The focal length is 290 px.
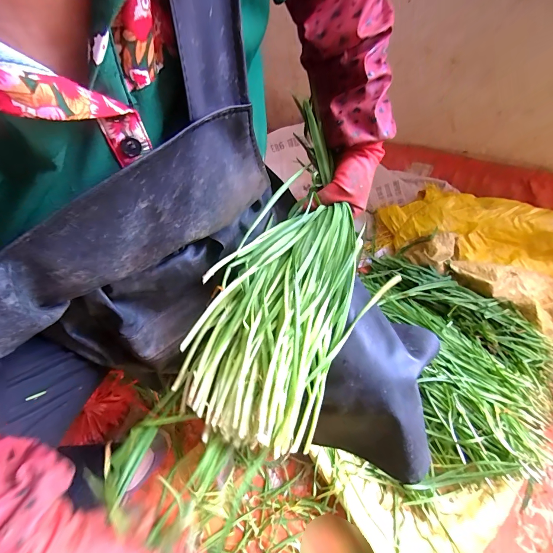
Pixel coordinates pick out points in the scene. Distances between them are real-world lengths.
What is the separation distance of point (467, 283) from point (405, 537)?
0.595 meters

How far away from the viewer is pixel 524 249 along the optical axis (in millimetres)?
837

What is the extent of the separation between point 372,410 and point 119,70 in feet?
1.187

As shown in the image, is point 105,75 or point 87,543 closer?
point 105,75

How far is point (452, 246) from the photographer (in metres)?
0.807

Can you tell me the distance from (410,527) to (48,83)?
0.843m

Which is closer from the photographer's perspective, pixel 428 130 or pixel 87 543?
pixel 87 543

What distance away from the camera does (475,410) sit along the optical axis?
614 mm

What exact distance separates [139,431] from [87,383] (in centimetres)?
10.6

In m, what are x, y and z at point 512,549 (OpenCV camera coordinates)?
(0.482, 0.560, 0.597)

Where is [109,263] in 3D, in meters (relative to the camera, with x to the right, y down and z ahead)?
(-0.134, -0.010, 0.229)

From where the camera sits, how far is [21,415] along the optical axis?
1.017ft

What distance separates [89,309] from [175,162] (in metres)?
0.193

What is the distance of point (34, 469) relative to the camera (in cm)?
23.8

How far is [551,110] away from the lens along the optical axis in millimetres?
834

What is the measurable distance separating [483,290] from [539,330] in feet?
0.521

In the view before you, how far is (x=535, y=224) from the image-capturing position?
808 millimetres

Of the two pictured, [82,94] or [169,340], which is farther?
[169,340]

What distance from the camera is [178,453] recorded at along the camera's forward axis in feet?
2.053

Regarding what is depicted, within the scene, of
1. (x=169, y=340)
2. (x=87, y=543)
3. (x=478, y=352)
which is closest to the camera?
(x=87, y=543)

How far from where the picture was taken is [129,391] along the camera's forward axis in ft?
2.230

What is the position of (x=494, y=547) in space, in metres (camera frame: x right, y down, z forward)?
(0.438, 0.551, 0.588)

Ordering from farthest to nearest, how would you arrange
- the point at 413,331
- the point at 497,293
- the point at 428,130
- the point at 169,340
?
1. the point at 428,130
2. the point at 497,293
3. the point at 413,331
4. the point at 169,340
